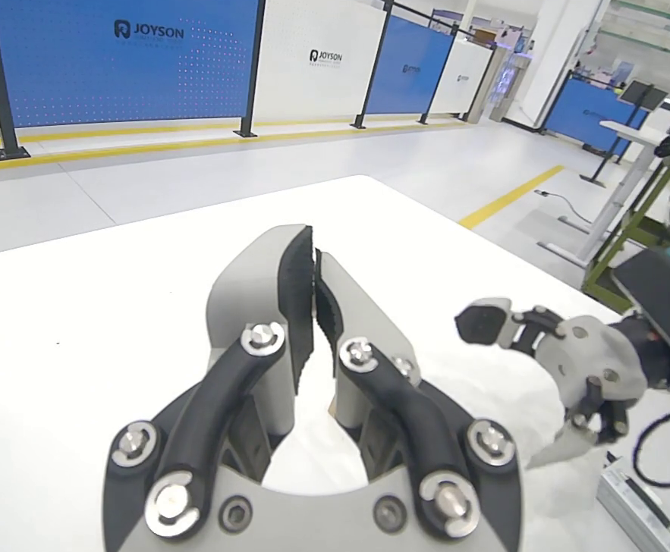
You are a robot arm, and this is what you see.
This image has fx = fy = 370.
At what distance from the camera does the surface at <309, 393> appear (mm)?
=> 348 mm
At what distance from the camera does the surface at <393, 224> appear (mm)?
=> 686 mm
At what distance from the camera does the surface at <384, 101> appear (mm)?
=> 3750 mm
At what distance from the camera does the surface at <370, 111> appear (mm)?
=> 3686 mm
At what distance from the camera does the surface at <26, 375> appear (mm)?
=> 289 mm
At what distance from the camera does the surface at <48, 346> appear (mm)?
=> 316 mm
